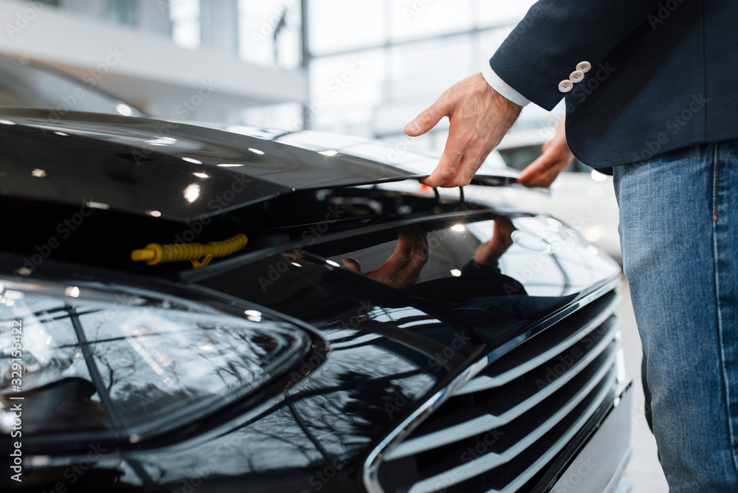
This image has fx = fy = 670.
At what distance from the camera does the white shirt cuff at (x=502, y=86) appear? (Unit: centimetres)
Around 76.8 centimetres

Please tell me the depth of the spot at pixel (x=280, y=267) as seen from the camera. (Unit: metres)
Around 0.695 metres

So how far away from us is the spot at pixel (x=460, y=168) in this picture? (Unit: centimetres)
Around 82.5 centimetres

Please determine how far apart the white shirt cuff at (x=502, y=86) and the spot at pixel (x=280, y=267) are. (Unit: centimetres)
Around 32.7 centimetres

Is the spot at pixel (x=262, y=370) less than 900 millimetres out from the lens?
Yes

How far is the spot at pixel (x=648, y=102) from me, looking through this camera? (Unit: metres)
Around 0.728 metres

